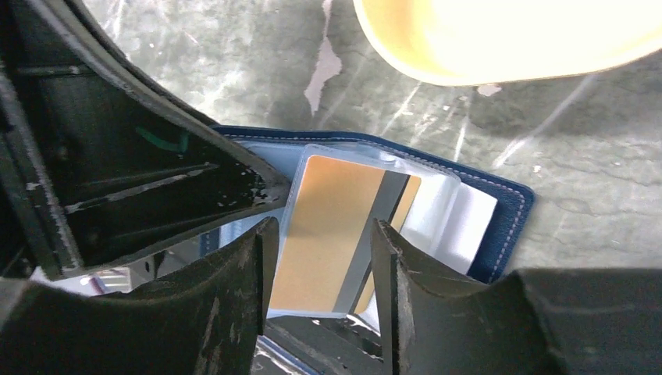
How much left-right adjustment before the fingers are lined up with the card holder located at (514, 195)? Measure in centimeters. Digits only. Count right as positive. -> 8.0
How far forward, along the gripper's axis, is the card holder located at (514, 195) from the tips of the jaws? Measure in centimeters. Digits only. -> 0.7
